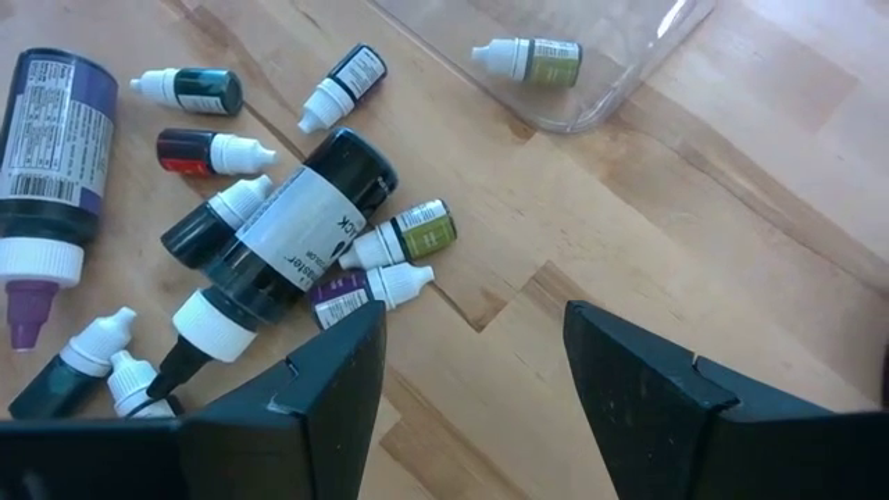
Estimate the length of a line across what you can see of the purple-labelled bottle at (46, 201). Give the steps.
Physical size ~ 12.1 cm
Endpoints: (22, 351), (70, 53)
Size in the image = sqrt((70 - 22)**2 + (351 - 53)**2) = 302 px
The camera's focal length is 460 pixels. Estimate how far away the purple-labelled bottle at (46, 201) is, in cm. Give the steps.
Distance from the camera = focal length * physical size / size in the image = 460 * 12.1 / 302 = 18.4 cm
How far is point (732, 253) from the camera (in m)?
0.194
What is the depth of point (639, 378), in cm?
7.3
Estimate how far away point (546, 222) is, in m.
0.198
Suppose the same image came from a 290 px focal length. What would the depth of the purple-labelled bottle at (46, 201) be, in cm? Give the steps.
Distance from the camera = focal length * physical size / size in the image = 290 * 12.1 / 302 = 11.6 cm
